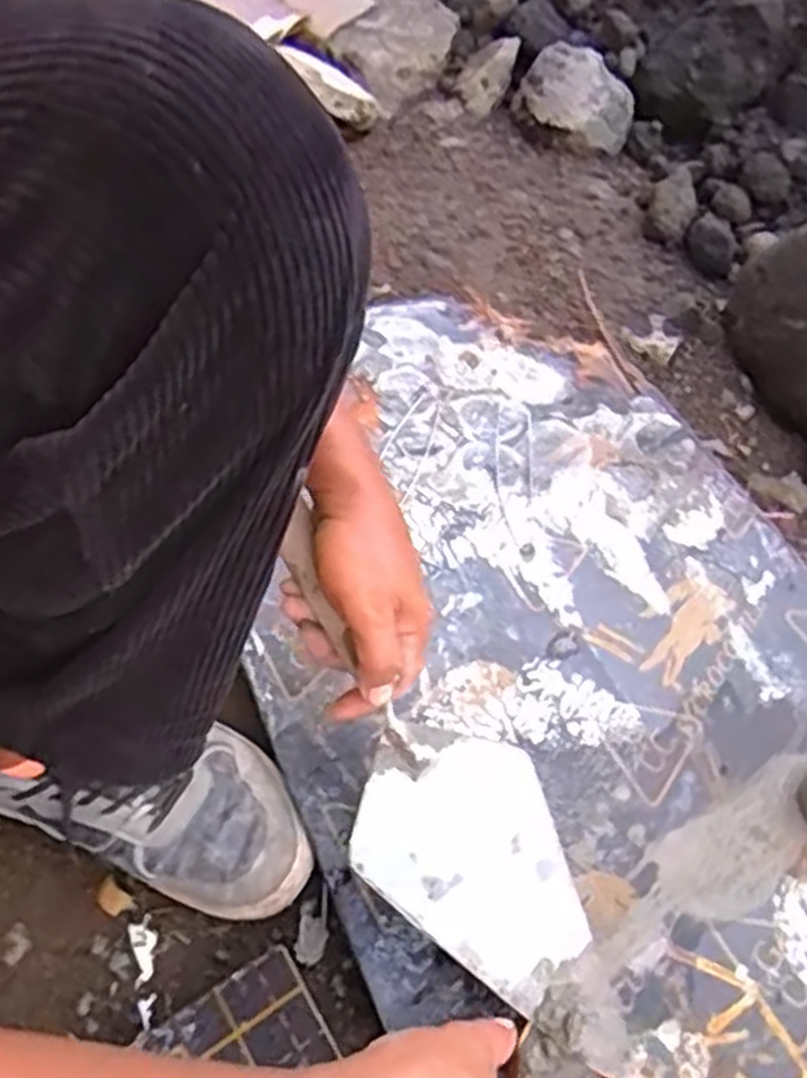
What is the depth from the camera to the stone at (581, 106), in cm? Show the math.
Edges: (527, 70), (632, 125)
True span across the view ≈ 14.6 cm
Apparent span = √((632 - 527)² + (125 - 70)²) = 119 px
Focal length ≈ 880 px
Distance from the camera = focal length × true span / apparent span = 880 × 14.6 / 119 = 108.0 cm
